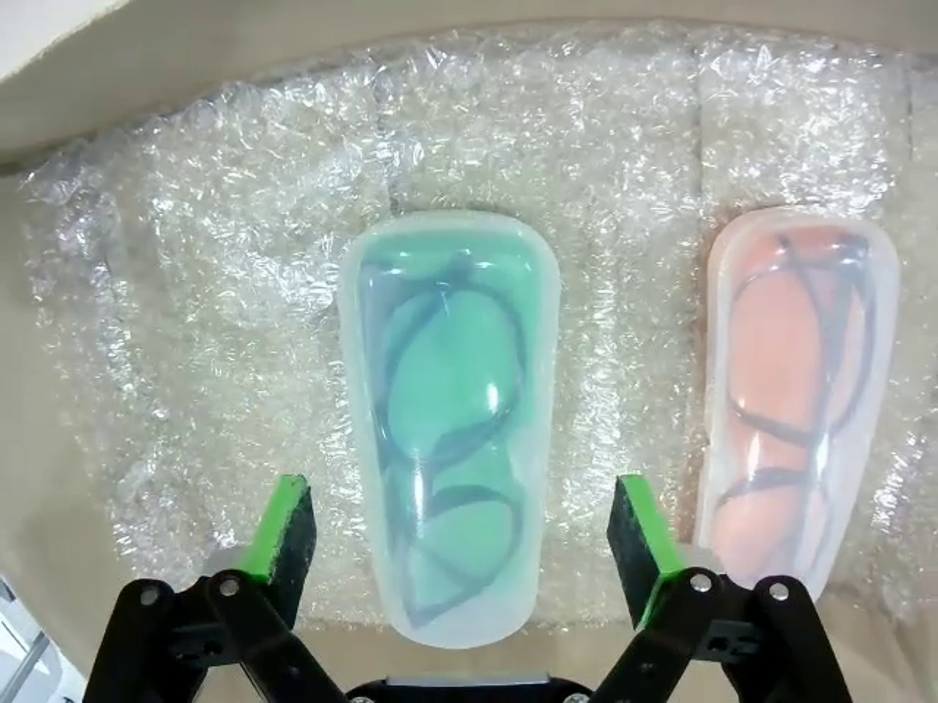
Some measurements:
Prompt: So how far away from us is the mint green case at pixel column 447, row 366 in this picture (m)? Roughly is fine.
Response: Approximately 0.16 metres.

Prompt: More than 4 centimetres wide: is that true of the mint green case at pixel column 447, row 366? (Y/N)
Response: Y.

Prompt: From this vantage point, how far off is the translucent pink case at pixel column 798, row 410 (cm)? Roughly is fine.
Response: Close to 15 centimetres.

